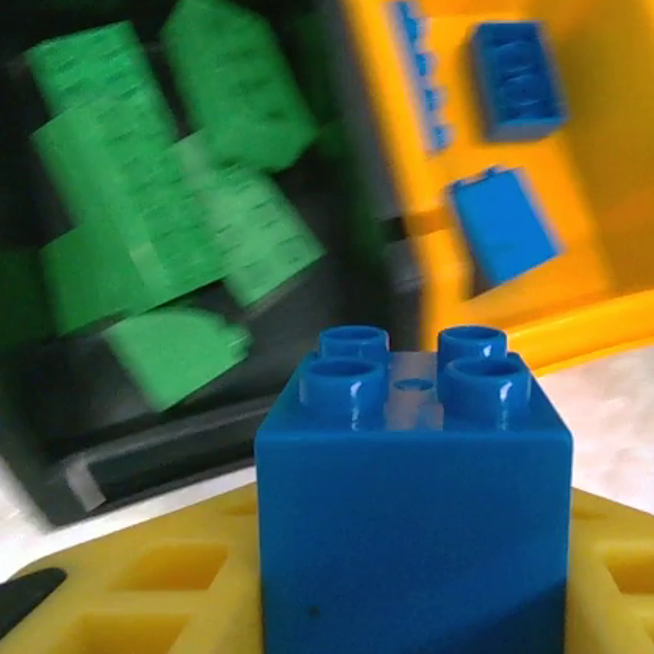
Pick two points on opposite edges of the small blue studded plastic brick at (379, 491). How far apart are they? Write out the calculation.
Physical size ≈ 3.2 cm
Edge pixels: (258, 491), (568, 491)
Size in pixels = 568 - 258 = 310 px
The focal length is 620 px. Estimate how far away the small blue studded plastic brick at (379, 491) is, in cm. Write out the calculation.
Distance from the camera = focal length × physical size / size in pixels = 620 × 3.2 / 310 = 6.4 cm
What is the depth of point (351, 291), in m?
0.227
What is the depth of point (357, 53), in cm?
18.4
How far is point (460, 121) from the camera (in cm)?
27.4
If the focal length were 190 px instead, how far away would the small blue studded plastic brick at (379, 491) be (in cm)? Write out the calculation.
Distance from the camera = focal length × physical size / size in pixels = 190 × 3.2 / 310 = 2.0 cm
